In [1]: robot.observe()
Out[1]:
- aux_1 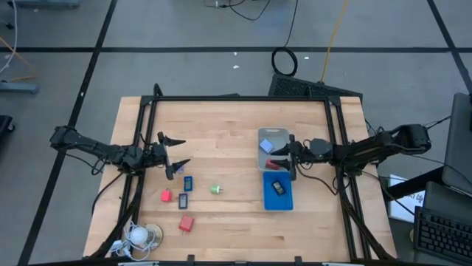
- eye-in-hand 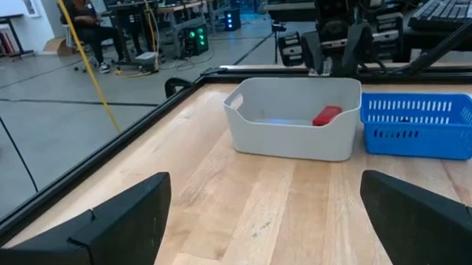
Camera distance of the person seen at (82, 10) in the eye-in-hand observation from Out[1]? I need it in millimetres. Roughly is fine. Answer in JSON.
{"result_mm": 3706}

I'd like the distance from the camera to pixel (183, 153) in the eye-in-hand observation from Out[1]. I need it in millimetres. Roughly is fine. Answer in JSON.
{"result_mm": 475}

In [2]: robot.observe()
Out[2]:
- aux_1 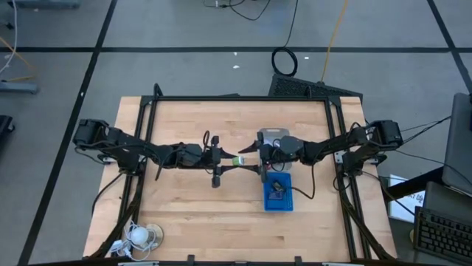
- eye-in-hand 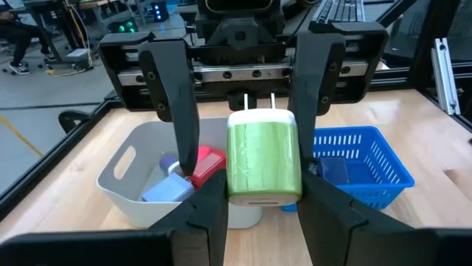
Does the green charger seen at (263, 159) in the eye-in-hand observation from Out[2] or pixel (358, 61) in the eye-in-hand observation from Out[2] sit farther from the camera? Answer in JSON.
{"result": "pixel (358, 61) in the eye-in-hand observation from Out[2]"}

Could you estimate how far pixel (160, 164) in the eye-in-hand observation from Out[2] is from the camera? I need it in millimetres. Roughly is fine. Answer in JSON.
{"result_mm": 369}

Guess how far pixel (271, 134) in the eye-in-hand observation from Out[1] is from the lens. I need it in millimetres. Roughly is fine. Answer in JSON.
{"result_mm": 417}

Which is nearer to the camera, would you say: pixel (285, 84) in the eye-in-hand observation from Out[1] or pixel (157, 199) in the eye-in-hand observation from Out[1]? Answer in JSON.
{"result": "pixel (157, 199) in the eye-in-hand observation from Out[1]"}

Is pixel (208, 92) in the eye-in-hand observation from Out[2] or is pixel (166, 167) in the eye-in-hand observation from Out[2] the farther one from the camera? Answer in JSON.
{"result": "pixel (166, 167) in the eye-in-hand observation from Out[2]"}

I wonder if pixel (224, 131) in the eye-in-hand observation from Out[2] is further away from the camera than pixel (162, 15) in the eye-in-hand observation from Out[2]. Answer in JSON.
{"result": false}

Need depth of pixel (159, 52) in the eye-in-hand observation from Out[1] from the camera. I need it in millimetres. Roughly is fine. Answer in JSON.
{"result_mm": 4448}

